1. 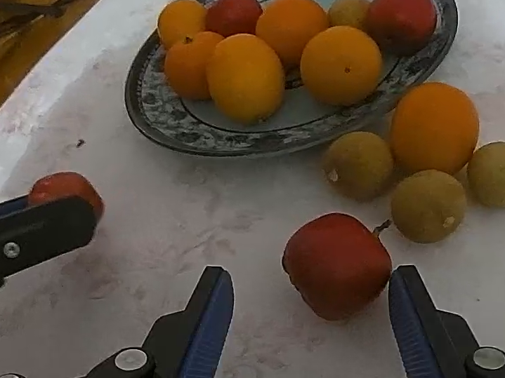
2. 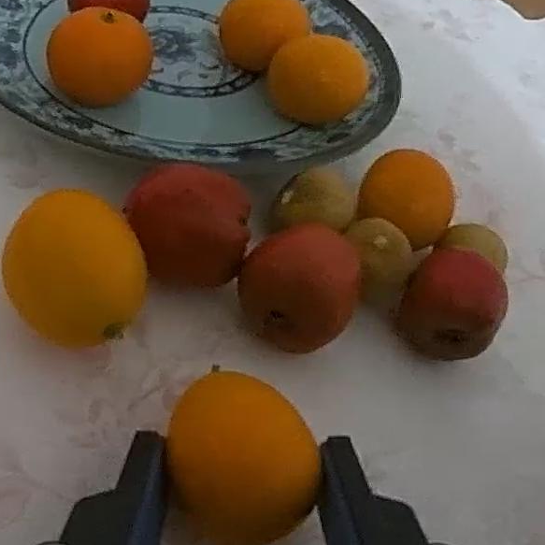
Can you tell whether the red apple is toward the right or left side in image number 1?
Right

